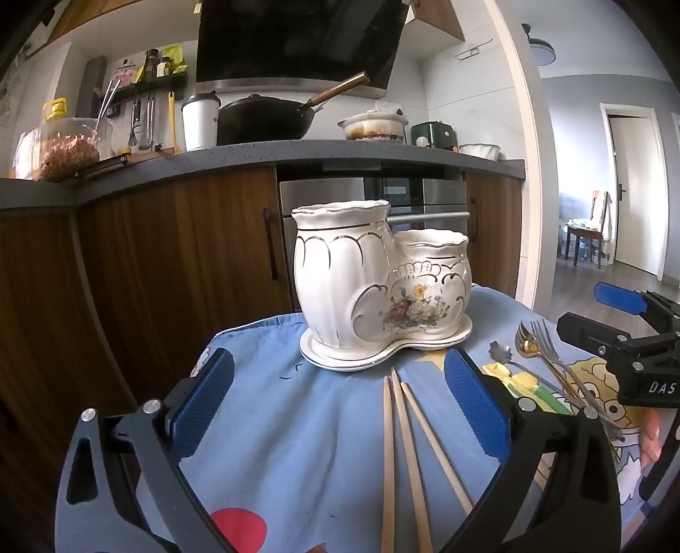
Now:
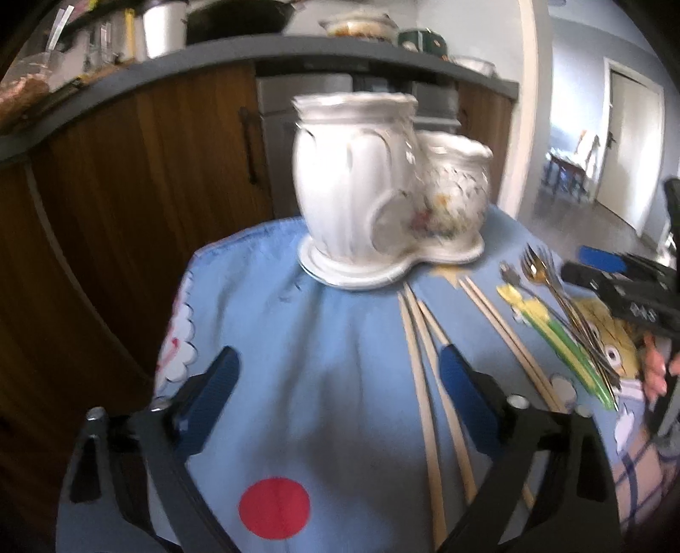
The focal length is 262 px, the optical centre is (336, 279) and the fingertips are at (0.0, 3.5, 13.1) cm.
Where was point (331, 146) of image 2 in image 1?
[316, 250]
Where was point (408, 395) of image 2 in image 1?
[376, 461]
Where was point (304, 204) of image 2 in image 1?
[300, 299]
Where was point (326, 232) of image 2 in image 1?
[316, 322]
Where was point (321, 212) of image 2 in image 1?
[311, 306]
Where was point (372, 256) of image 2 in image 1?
[357, 343]
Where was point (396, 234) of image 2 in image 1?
[376, 323]
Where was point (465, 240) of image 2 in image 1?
[449, 325]
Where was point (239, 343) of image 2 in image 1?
[236, 406]
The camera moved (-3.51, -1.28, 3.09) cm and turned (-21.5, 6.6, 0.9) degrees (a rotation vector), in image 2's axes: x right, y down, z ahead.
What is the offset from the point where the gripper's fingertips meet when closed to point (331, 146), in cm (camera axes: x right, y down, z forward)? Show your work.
In image 1: (316, 250)
Lens distortion: small
Corrected for the turn = (316, 250) rotated by (21.5, -6.6, -0.9) degrees = (279, 140)
Disparity in x = 279 − 331 = -52 px
Pixels from centre = 279 − 336 = -57 px
Depth = (focal length × move right − pixels from centre × move ahead) ÷ disparity = (262 × (-3.51) − (-57) × 3.09) ÷ (-52) = (-919.62 − (-176.13)) ÷ (-52) = -743.49 ÷ (-52) = 14.3 cm
Right of the camera ≈ -0.3 cm
Down from the camera ≈ -7.9 cm
Offset = (right, down, depth) − fingertips = (-0.3, -7.9, 14.3) − (0.0, 3.5, 13.1) = (-0.3, -11.4, 1.2) cm
Between the fingers? no
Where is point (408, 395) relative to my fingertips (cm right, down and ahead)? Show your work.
In image 1: (376, 461)
Lens distortion: significant, but it mostly cancels in the depth
Corrected for the turn = (376, 461) rotated by (21.5, -6.6, -0.9) degrees = (343, 339)
Disparity in x = 343 − 408 = -65 px
Pixels from centre = 343 − 336 = 7 px
Depth = (focal length × move right − pixels from centre × move ahead) ÷ disparity = (262 × (-3.51) − 7 × 3.09) ÷ (-65) = (-919.62 − 21.63) ÷ (-65) = -941.25 ÷ (-65) = 14.5 cm
Right of the camera ≈ 4.4 cm
Down from the camera ≈ 7.1 cm
Offset = (right, down, depth) − fingertips = (4.4, 7.1, 14.5) − (0.0, 3.5, 13.1) = (4.4, 3.6, 1.4) cm
Between the fingers? no
